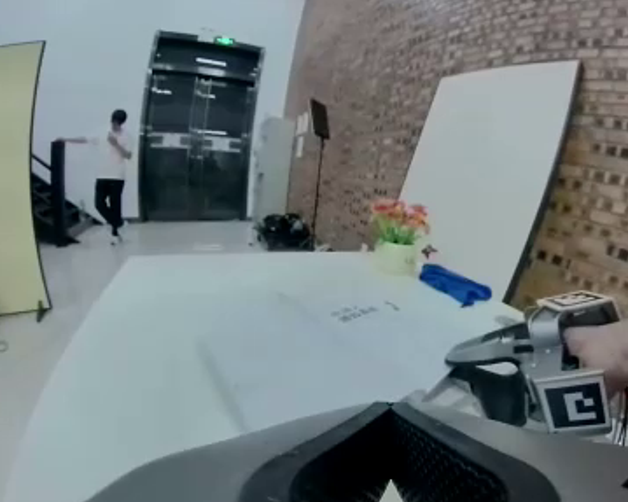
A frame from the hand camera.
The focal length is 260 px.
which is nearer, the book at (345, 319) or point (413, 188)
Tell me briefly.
Closer: the book at (345, 319)
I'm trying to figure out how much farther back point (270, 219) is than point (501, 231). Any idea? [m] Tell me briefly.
About 2.842 m.
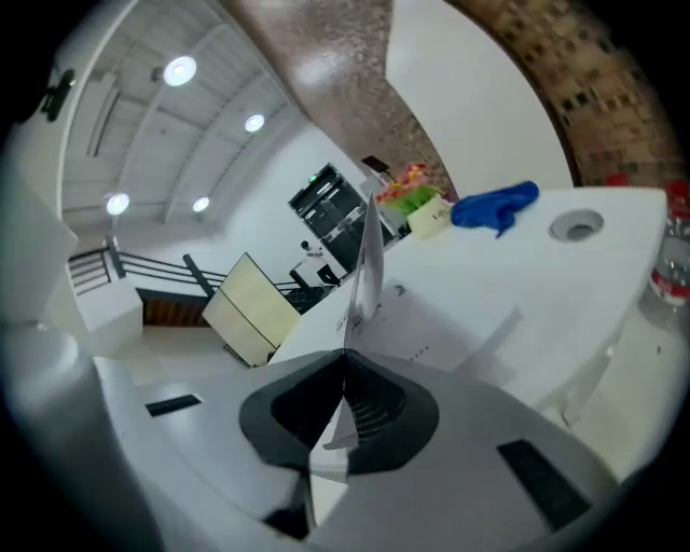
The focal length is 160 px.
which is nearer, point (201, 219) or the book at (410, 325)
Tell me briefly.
Closer: the book at (410, 325)
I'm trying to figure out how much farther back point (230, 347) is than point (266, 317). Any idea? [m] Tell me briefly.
About 1.228 m.
